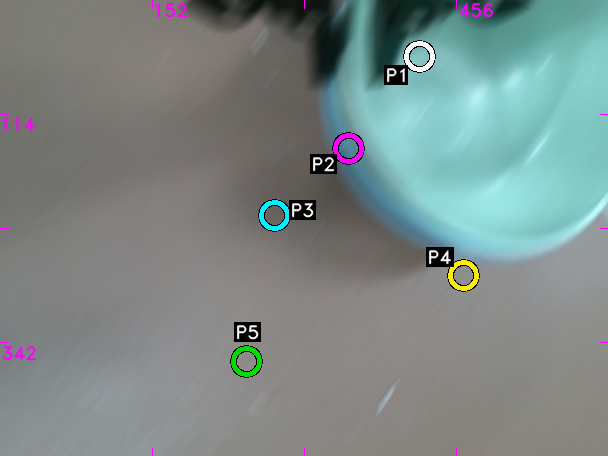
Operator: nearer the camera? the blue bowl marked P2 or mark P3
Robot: The blue bowl marked P2.
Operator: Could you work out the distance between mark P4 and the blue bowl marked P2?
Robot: 0.095 meters.
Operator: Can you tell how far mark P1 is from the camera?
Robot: 0.198 meters.
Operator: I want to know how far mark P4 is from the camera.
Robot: 0.210 meters.
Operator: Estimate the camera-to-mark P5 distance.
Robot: 0.195 meters.
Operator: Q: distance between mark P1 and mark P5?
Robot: 0.159 meters.
